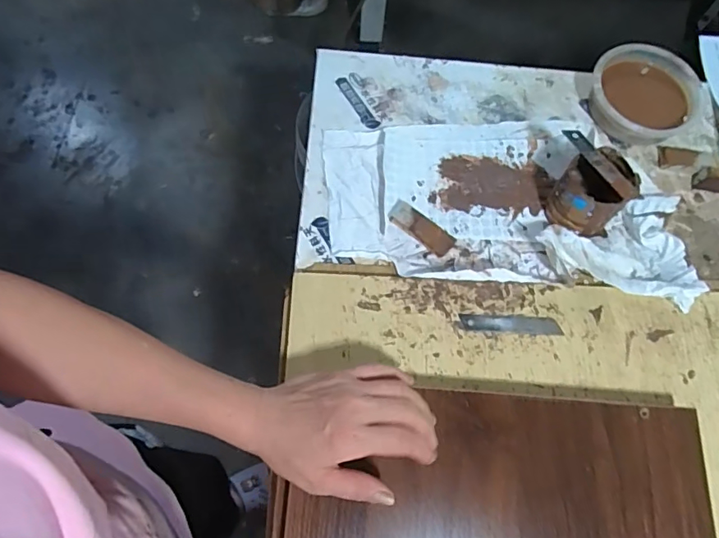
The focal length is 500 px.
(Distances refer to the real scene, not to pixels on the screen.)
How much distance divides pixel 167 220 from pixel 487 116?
1135 millimetres

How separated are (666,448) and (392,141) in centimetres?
40.0

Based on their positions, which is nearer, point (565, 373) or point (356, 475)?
point (356, 475)

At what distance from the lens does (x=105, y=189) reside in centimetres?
150.3

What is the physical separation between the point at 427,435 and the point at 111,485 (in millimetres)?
252

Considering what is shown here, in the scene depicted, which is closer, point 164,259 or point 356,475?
point 356,475

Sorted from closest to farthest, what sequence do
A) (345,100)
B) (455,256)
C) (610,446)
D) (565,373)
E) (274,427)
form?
1. (274,427)
2. (610,446)
3. (565,373)
4. (455,256)
5. (345,100)

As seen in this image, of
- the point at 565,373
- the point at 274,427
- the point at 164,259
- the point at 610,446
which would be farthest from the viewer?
the point at 164,259

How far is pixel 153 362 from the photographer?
368 mm

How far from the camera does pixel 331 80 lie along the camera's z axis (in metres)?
0.601

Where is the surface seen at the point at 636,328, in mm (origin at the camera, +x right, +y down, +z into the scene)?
(277, 60, 497)

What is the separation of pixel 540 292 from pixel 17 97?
1.714 metres

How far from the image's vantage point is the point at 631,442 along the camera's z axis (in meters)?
0.427

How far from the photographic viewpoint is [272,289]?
1.377 m

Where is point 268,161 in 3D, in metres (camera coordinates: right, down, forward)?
(-0.272, -0.321, 1.489)

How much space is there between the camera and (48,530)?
0.826 feet

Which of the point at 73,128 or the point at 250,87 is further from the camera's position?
the point at 250,87

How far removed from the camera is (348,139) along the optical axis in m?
0.568

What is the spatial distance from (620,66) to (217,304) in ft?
3.633

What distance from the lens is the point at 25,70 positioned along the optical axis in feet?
5.171

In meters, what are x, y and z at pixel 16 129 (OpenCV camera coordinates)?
(-1.056, -0.429, 1.532)

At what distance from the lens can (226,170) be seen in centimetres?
154.5

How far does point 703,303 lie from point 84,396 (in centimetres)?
57.2
